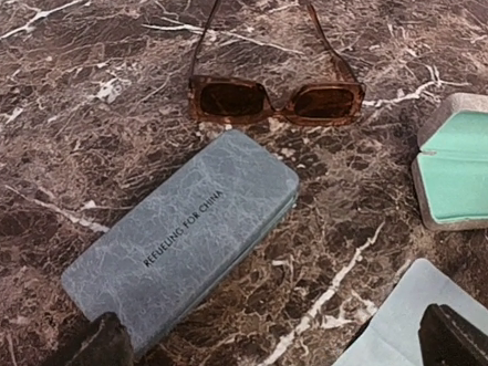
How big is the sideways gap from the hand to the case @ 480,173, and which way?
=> right: 19.4 cm
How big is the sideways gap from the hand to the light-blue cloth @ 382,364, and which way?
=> right: 7.2 cm
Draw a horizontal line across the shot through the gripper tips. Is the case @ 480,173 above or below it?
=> above
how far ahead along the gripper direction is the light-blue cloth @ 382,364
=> 6.9 cm
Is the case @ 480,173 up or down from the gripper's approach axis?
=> down
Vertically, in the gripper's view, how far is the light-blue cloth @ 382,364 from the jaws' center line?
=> down: 13.8 cm
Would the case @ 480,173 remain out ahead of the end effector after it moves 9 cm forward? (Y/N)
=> Y
